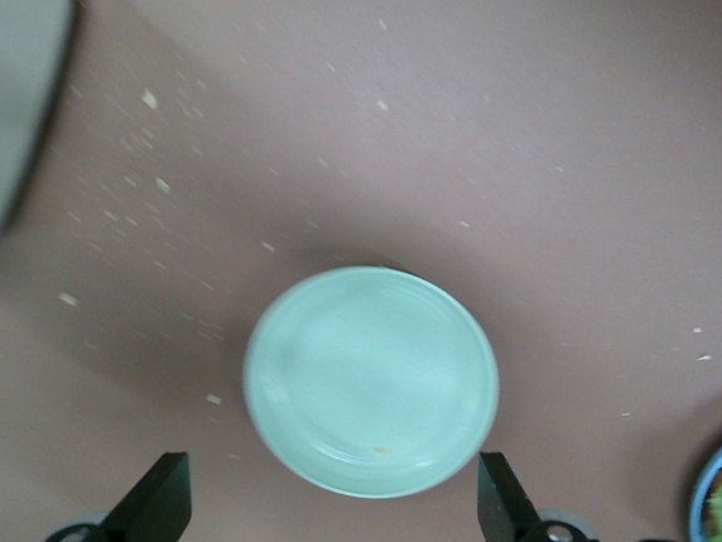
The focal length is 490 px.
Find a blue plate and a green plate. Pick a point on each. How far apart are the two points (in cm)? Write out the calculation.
Blue plate: at (701, 494), depth ≈ 39.4 cm
Green plate: at (371, 380), depth ≈ 40.9 cm
Difference in the image plane ≈ 28.2 cm
Depth difference = 40.9 - 39.4 = 1.5 cm
Distance = √(difference in the image plane² + depth difference²) = √(28.2² + 1.5²) = 28.2 cm
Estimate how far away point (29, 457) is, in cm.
46.3
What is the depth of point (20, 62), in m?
0.336
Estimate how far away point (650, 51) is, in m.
0.344
